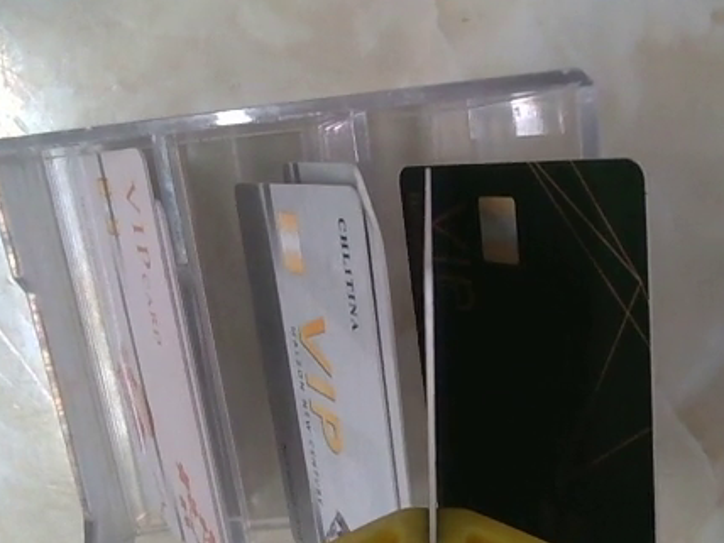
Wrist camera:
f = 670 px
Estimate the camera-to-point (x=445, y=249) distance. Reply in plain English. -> About 3.8 inches.
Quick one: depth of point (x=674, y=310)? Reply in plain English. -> Maybe 6.2 inches.
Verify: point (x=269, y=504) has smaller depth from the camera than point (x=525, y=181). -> nope
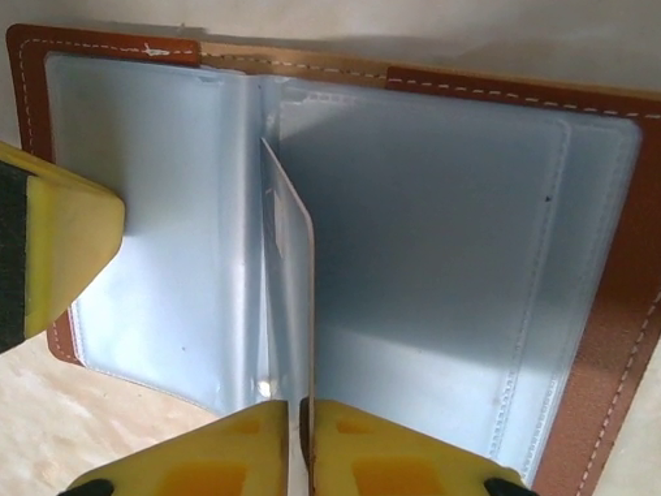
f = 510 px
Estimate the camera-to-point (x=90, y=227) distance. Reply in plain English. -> About 4.6 inches.
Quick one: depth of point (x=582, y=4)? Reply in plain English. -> Maybe 3.5 inches.
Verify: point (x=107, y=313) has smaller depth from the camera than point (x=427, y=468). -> nope
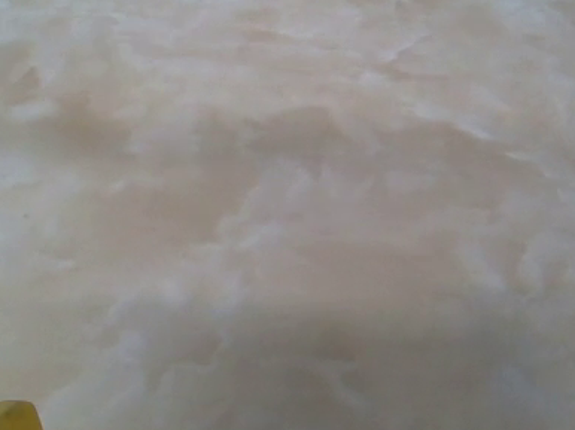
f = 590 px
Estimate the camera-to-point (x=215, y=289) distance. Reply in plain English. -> About 7.5 inches.
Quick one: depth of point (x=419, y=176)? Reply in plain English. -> Maybe 8.7 inches.
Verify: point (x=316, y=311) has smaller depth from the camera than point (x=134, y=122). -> yep
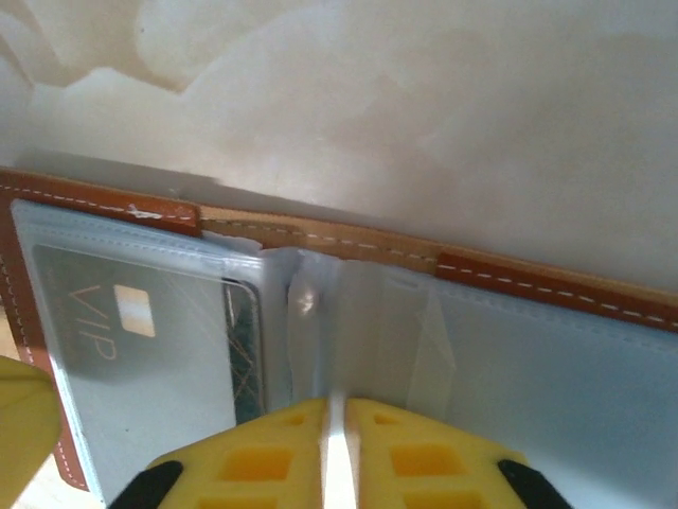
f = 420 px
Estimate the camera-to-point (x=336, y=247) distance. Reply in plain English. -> About 2.9 inches.
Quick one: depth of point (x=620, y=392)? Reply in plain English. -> Maybe 2.7 inches.
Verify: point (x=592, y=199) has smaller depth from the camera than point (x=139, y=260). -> yep
